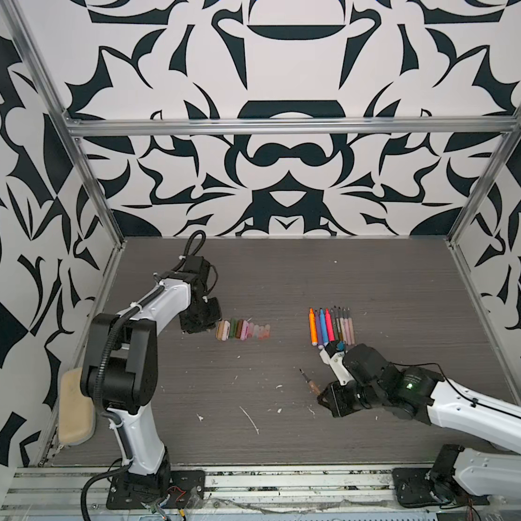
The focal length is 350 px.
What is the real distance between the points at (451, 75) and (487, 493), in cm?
89.9
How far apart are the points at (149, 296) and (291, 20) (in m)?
0.67
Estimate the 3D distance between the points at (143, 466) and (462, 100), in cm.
111.3
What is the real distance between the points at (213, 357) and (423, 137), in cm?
85.0
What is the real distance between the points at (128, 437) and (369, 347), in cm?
42.9
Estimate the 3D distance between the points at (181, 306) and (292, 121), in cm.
57.9
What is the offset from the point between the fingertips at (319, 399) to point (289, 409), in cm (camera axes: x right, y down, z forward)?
-6.4, 4.7, 6.7
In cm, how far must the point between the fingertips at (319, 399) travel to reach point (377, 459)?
18.5
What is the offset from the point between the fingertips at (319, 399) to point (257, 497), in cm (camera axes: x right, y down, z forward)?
-13.8, 18.5, -5.4
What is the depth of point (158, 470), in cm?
64.9
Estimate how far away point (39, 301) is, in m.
0.87
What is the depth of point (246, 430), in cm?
83.5
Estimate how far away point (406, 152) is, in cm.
103.3
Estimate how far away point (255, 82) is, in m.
0.88
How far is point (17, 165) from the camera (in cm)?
78.9
